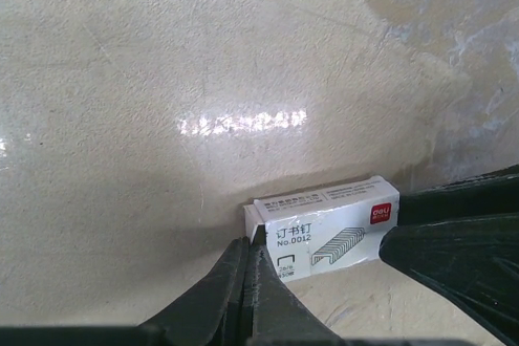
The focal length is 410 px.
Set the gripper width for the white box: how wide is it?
I'd put it at 3 cm.
